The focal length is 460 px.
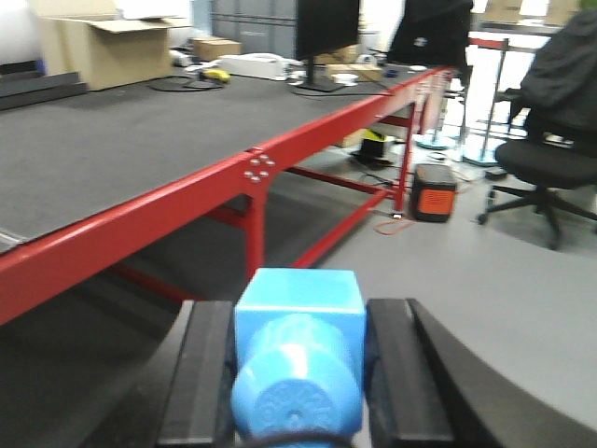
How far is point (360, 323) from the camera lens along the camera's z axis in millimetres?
106

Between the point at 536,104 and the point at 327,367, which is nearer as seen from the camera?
the point at 327,367

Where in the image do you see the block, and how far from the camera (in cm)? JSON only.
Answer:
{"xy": [298, 289], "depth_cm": 11.5}

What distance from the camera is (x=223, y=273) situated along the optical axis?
6.667 ft

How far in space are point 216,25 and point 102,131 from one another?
153.9cm

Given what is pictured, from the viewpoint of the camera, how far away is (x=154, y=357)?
9.4 centimetres

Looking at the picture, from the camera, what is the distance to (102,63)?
5.539 feet

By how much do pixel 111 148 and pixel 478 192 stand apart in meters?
2.269

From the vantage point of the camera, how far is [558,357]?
1.620 m

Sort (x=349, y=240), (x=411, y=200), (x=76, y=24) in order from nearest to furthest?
(x=76, y=24) < (x=349, y=240) < (x=411, y=200)

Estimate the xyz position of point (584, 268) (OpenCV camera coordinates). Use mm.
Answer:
(1312, 263, 2114)

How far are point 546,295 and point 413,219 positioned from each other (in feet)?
2.481

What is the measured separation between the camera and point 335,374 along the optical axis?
0.093m

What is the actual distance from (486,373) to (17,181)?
3.730ft

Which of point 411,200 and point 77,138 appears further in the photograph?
point 411,200

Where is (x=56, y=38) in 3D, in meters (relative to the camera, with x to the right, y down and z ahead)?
(-0.820, -0.596, 1.644)

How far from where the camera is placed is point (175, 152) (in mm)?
1201

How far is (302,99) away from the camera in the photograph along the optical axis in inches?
69.19
